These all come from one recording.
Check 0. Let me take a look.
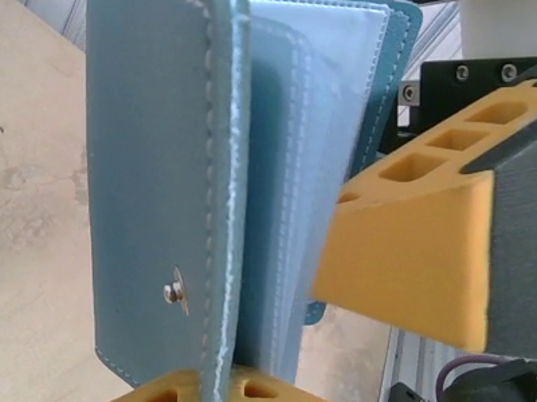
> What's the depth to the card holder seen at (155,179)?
The depth is 9.1 centimetres.
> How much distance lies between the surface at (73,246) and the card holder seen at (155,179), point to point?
Around 37.7 centimetres, point to point.
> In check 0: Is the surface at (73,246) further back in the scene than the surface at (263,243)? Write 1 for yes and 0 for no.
1
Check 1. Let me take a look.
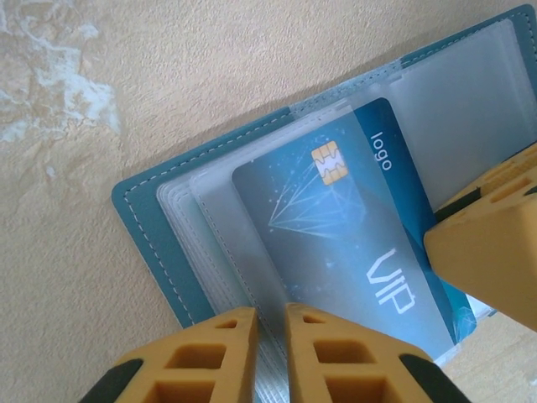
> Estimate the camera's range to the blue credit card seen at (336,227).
I'd say 9.7 centimetres.
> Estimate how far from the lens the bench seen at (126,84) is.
That's 9.3 centimetres.
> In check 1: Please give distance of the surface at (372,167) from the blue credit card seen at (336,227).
Best guess: 2.1 centimetres.
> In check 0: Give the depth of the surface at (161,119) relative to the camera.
It's about 8.2 centimetres away.
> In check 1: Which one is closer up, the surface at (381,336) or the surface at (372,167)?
the surface at (381,336)
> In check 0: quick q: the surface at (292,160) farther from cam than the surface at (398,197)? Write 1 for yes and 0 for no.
0
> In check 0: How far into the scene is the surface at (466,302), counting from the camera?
Roughly 10.0 centimetres from the viewpoint.
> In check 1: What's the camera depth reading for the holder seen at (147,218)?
Somewhere near 9.2 centimetres.
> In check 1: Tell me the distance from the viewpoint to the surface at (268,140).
Its depth is about 9.3 centimetres.
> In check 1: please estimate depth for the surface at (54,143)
The camera is 8.9 centimetres from the surface at (54,143).
